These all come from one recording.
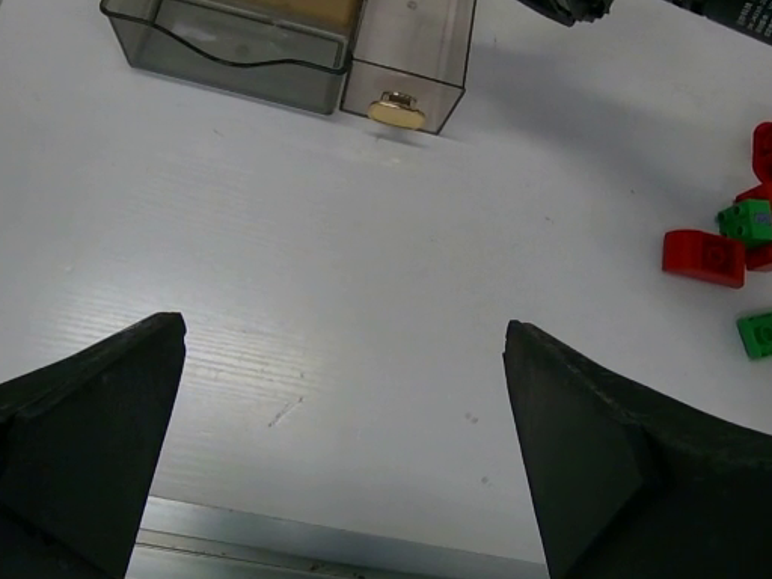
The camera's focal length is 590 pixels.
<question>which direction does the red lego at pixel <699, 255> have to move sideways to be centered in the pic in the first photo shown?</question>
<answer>left</answer>
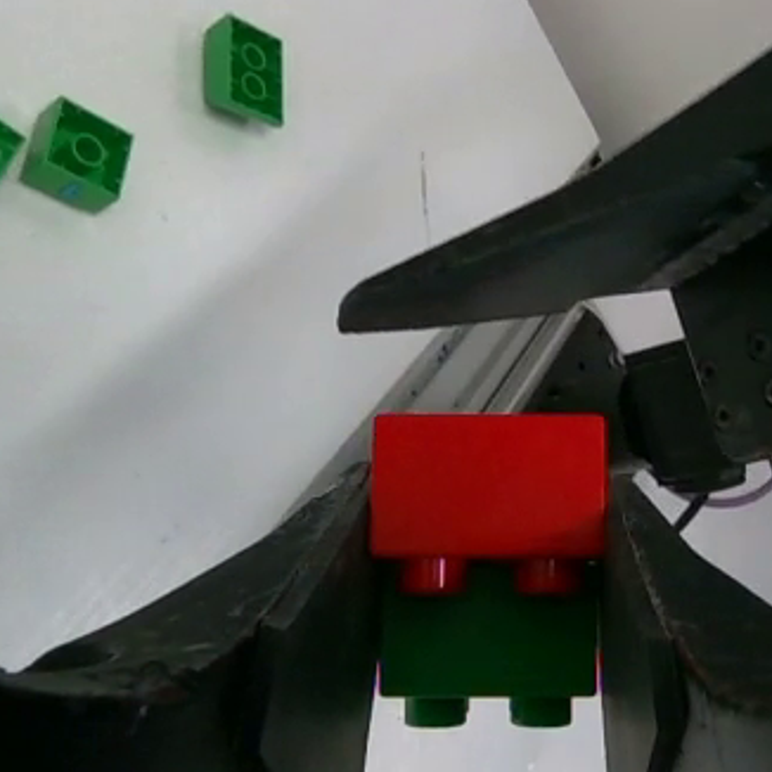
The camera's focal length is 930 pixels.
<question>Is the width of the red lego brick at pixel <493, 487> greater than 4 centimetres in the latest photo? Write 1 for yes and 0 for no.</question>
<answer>0</answer>
